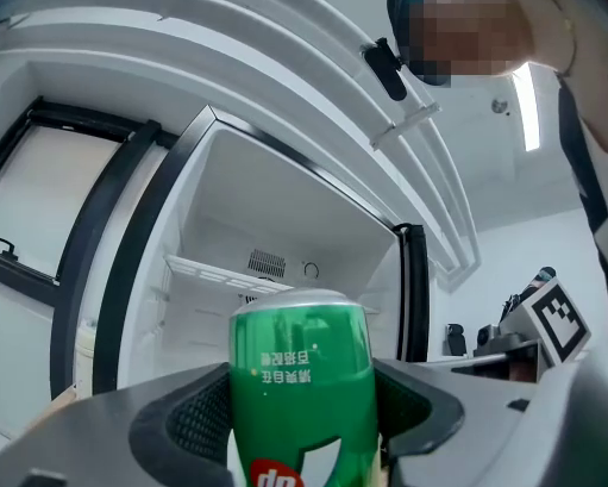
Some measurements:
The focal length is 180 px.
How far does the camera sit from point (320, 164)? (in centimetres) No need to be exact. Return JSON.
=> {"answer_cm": 95}
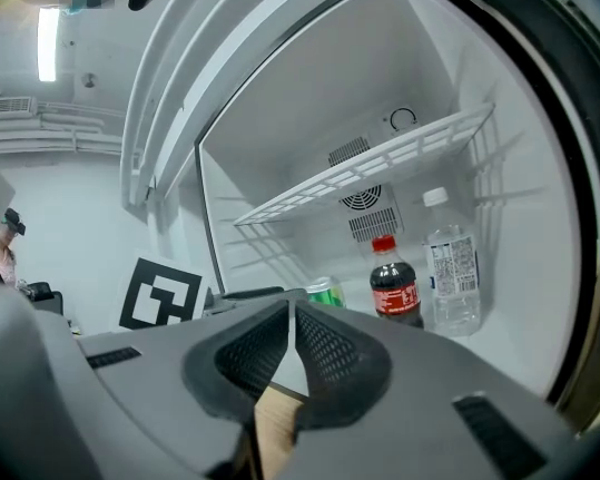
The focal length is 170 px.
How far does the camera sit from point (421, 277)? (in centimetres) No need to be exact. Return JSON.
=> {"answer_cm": 27}
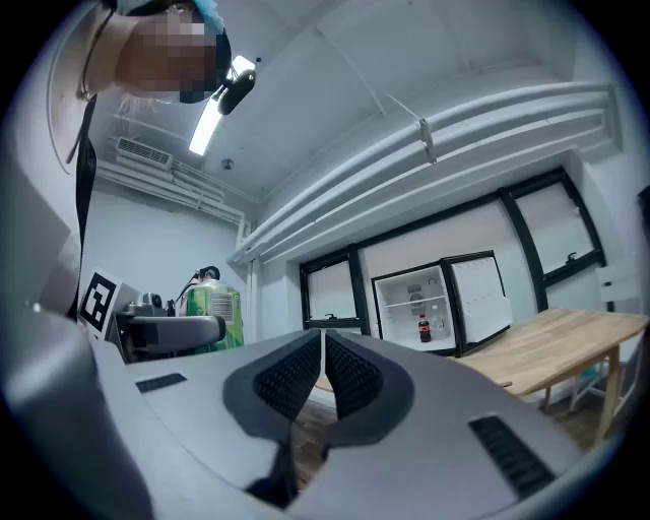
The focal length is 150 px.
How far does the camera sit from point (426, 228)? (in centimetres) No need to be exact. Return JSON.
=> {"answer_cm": 137}
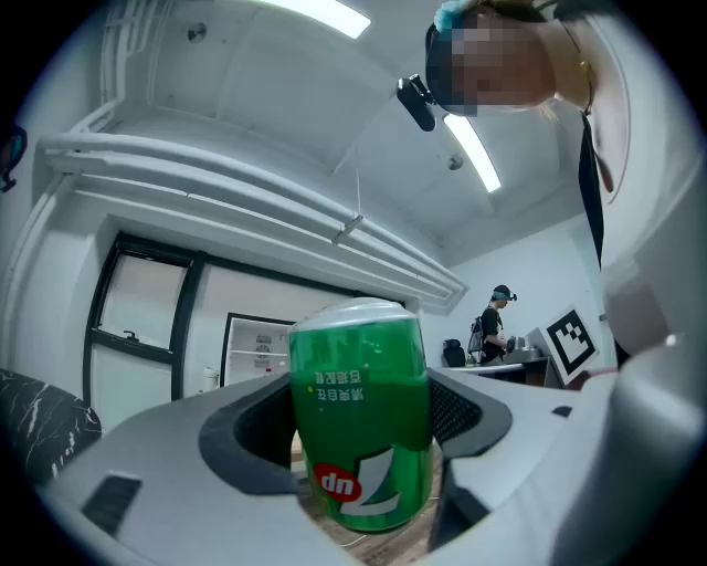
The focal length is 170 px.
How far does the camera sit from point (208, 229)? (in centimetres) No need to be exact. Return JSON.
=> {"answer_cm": 102}
